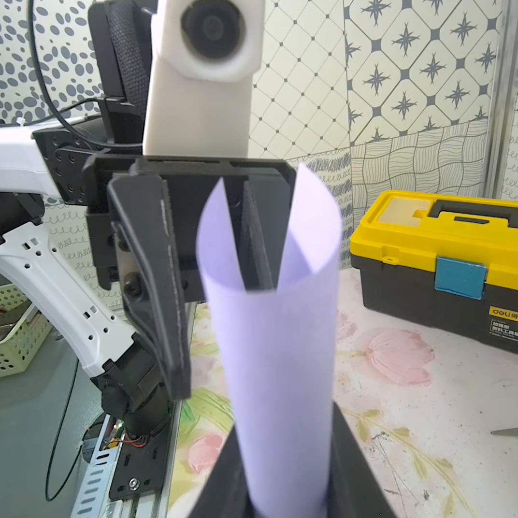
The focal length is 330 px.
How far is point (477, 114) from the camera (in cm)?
70.6
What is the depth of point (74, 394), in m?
0.58
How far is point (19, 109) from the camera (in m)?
0.58
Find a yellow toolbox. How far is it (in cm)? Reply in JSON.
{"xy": [503, 272], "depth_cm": 44.6}
